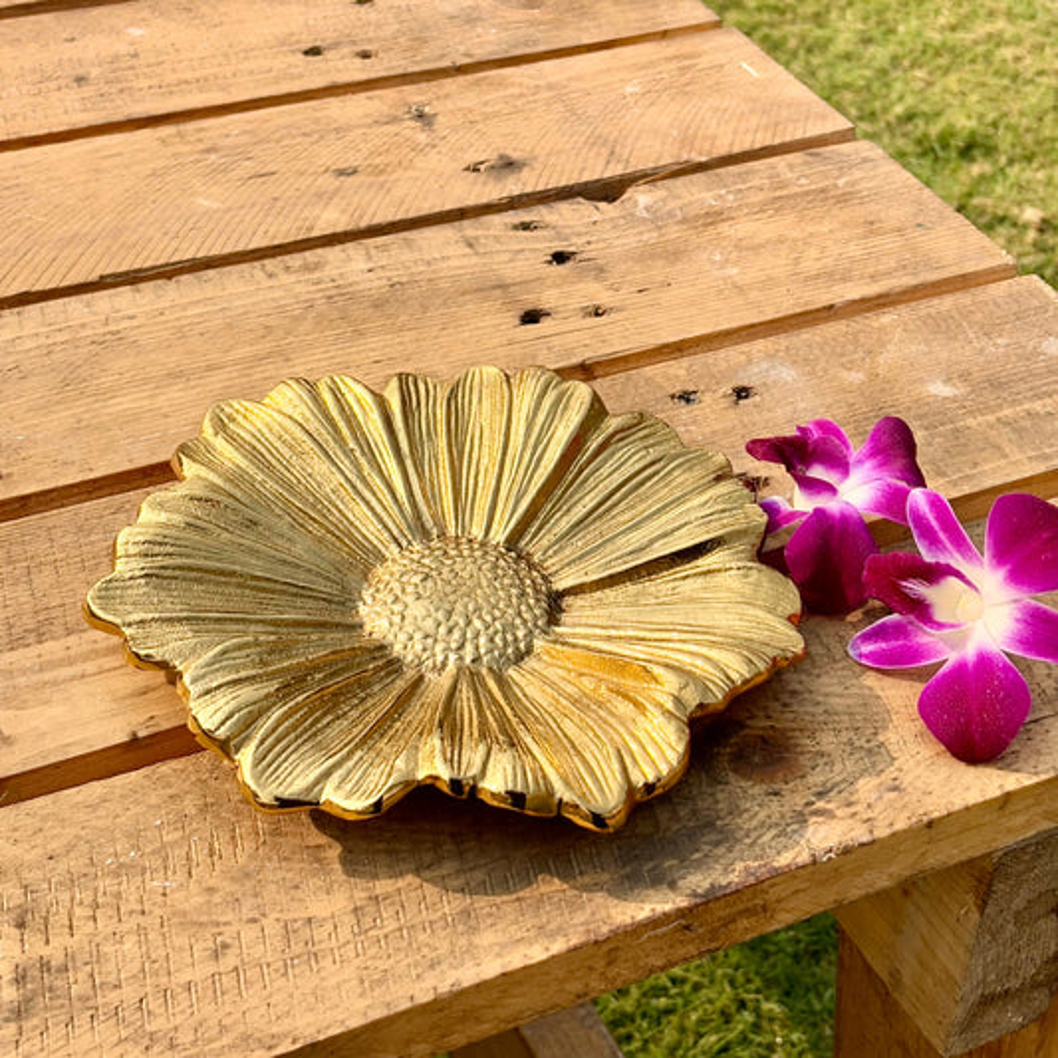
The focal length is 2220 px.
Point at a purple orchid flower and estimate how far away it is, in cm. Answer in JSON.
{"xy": [838, 503], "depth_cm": 57.9}
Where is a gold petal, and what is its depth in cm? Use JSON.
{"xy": [693, 624], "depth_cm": 55.3}
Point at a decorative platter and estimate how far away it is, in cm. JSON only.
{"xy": [451, 594], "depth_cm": 55.8}
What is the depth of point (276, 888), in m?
0.52
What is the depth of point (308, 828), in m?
0.53
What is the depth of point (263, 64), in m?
0.83
